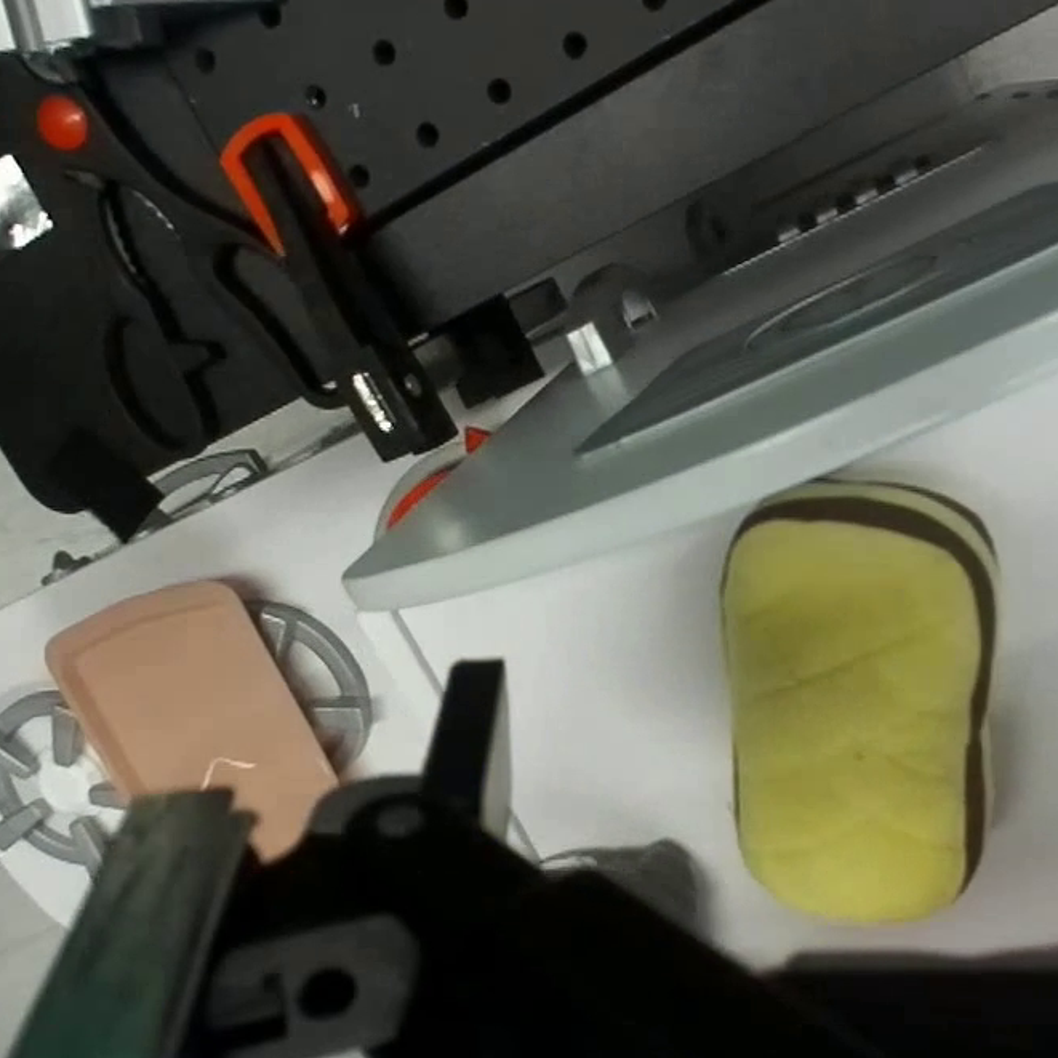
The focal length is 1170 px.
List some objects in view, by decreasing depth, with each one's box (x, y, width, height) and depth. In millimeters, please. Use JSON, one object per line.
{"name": "red ball", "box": [37, 93, 53, 59], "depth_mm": 370}
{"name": "black pegboard", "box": [170, 0, 587, 216], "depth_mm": 346}
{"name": "yellow sponge", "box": [722, 480, 275, 442], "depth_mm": 205}

